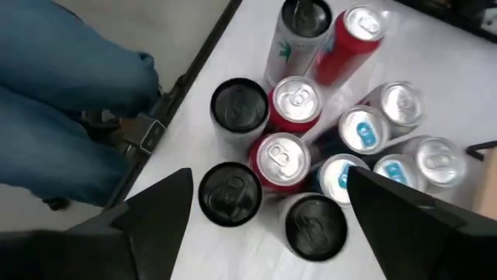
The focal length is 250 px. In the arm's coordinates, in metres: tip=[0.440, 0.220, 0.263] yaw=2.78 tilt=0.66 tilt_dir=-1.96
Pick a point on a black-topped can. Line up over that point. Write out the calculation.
Black-topped can: pixel (230, 190)
Going straight down, the gripper lands at: (256, 200)
Gap right in the picture ≈ -0.023 m
Gap up in the picture ≈ 0.008 m
Picture right, in the arm's axes = (cos(yaw), sin(yaw)) = (cos(2.78), sin(2.78)) = (-0.935, 0.354)
Picture up, in the arm's axes = (-sin(yaw), cos(yaw)) = (-0.354, -0.935)
Move = gap right · picture right + gap up · picture up = -0.023 · (-0.935, 0.354) + 0.008 · (-0.354, -0.935) = (0.019, -0.016) m
Target = tip + move = (0.440, 0.220) + (0.019, -0.016) = (0.459, 0.204) m
Distance to move = √(0.019² + (-0.016)²) = 0.025 m
Lined up before moving (within 0.02 m)? 0.025 ≥ 0.02, so no
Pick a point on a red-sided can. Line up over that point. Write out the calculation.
Red-sided can: pixel (280, 156)
Going straight down, the gripper lands at: (256, 200)
Gap right in the picture ≈ 0.026 m
Gap up in the picture ≈ 0.045 m
Picture right, in the arm's axes = (cos(yaw), sin(yaw)) = (cos(2.78), sin(2.78)) = (-0.935, 0.354)
Picture up, in the arm's axes = (-sin(yaw), cos(yaw)) = (-0.354, -0.935)
Move = gap right · picture right + gap up · picture up = 0.026 · (-0.935, 0.354) + 0.045 · (-0.354, -0.935) = (-0.040, -0.033) m
Target = tip + move = (0.440, 0.220) + (-0.040, -0.033) = (0.400, 0.187) m
Distance to move = √((-0.040)² + (-0.033)²) = 0.052 m
Lined up before moving (within 0.02 m)? 0.052 ≥ 0.02, so no
